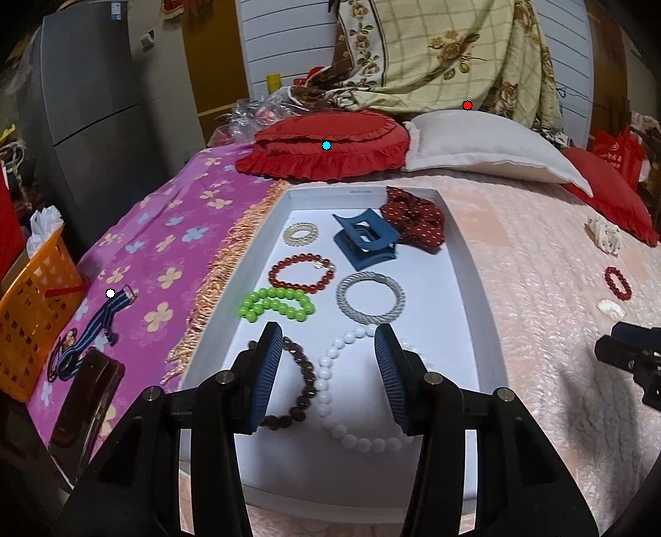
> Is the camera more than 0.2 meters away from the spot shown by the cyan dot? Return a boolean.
True
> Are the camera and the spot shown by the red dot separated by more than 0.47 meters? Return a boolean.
True
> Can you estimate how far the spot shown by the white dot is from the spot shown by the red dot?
1.044 meters
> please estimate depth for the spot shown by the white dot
0.274 meters
